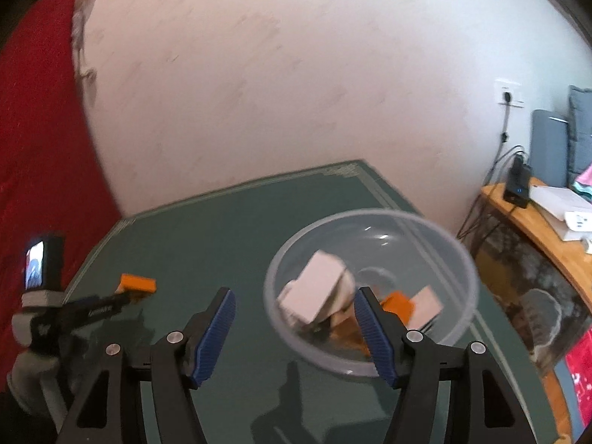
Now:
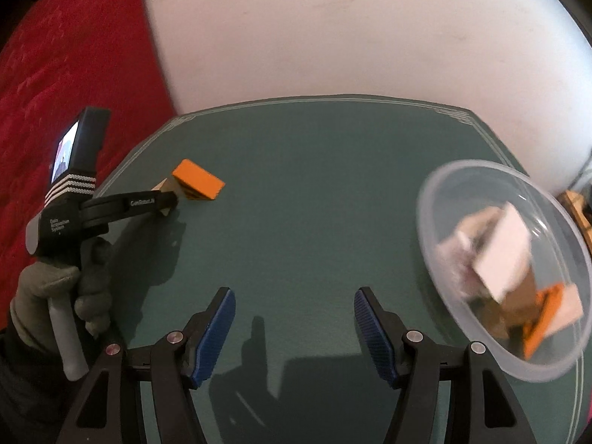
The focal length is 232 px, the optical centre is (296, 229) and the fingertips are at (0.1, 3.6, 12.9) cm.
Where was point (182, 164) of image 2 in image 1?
[123, 276]
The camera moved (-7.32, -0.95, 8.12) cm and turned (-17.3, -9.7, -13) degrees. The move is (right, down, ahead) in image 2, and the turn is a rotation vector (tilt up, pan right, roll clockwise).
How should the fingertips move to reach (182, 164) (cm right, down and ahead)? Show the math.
In image 1: (123, 276)
Lens distortion: too large to triangulate
Estimated depth: about 23.9 cm
Right of the camera: about -13.3 cm
Down from the camera: about -7.6 cm
From the fingertips = (right, down, depth) - fingertips = (-13.3, -7.6, 23.9) - (0.1, 3.6, 12.9) = (-13.4, -11.2, 11.0) cm
Between the fingers? no
